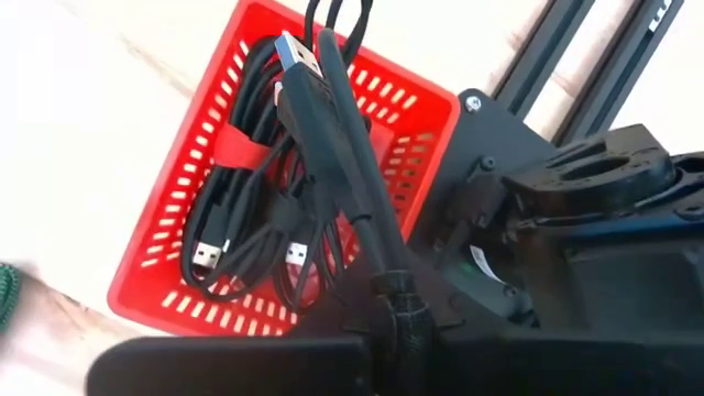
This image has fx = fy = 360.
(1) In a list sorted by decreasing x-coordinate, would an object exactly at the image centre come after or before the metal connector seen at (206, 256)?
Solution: before
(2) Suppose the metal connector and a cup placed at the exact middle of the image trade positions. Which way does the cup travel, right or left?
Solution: left
